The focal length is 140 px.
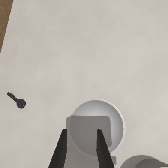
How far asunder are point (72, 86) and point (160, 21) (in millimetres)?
202

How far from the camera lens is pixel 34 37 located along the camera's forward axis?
31.2 cm

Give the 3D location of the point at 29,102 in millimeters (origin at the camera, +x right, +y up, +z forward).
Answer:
(-112, -38, 278)

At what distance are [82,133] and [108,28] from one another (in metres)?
0.208

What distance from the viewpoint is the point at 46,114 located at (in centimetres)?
26.4

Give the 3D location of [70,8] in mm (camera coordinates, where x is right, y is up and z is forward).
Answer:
(-30, 167, 309)

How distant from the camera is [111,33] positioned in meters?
0.274

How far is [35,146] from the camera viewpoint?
254 mm

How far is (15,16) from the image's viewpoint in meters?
0.338

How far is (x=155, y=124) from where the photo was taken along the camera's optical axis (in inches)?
8.70

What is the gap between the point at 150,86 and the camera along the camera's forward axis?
9.30 inches

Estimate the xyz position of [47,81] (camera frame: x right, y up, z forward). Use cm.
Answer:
(-7.5, 0.5, 28.0)

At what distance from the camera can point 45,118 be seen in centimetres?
26.3

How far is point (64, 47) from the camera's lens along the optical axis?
290 mm
